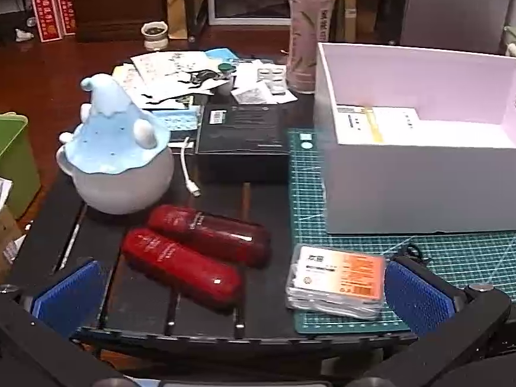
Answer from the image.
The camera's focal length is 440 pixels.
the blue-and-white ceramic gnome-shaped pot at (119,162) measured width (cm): 11.3
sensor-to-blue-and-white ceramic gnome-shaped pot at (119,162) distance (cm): 41.1
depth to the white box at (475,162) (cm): 36.8
